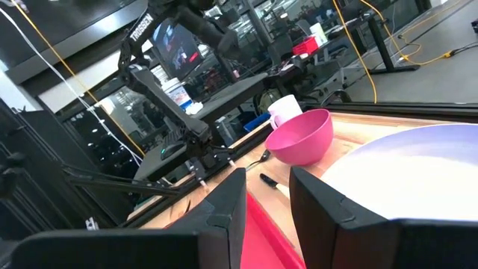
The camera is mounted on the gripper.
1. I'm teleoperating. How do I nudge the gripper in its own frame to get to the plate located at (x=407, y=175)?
right 22.4 cm, down 11.9 cm and forward 20.6 cm
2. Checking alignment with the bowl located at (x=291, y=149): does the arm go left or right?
right
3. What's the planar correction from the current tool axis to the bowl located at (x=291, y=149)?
right 8.1 cm and down 13.2 cm
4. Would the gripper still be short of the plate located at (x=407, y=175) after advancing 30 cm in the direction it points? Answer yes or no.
no
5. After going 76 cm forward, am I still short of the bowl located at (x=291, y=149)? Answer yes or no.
no
